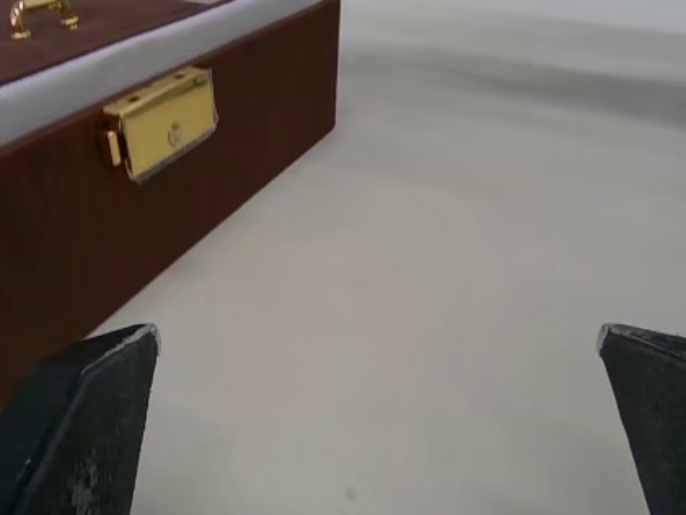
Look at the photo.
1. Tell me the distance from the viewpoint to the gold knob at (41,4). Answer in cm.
Approximately 15.2 cm.
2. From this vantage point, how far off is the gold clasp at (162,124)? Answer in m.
Approximately 0.151 m.
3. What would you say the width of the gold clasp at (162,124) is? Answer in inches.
Approximately 0.7 in.
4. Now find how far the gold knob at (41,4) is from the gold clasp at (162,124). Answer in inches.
Approximately 1.6 in.
